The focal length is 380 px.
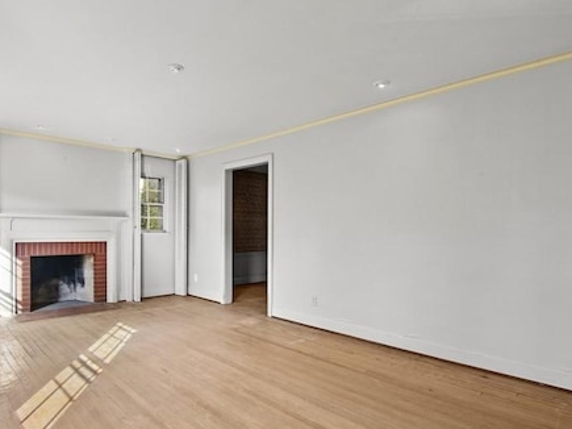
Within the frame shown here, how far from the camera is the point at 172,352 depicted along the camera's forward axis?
359 cm

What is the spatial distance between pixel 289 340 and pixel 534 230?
246 centimetres

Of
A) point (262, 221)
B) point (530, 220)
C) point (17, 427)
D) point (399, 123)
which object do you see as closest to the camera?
point (17, 427)

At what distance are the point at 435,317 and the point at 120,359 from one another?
297cm

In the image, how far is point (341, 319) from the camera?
4473mm

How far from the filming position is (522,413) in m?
2.73

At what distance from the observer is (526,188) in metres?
3.37

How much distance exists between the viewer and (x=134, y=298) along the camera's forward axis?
19.3 ft

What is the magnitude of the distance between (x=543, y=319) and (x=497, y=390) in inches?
26.2

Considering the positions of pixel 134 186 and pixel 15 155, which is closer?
pixel 15 155

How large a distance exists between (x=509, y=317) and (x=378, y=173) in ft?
5.82

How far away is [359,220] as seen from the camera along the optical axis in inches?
172

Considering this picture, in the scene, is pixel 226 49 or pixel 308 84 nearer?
pixel 226 49

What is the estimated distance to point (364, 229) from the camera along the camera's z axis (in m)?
4.31

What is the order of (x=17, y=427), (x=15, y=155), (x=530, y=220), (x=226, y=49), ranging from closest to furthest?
(x=17, y=427), (x=226, y=49), (x=530, y=220), (x=15, y=155)

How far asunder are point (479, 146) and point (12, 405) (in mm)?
4188

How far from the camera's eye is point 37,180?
5.04 m

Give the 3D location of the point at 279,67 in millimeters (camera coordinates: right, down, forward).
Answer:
(-73, -1203, 3211)

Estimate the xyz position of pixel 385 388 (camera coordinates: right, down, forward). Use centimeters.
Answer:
(75, 134, 302)

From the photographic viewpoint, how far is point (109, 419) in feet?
7.46

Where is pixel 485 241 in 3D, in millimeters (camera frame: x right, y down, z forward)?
(1692, 240, 3537)

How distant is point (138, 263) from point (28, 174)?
2.08m
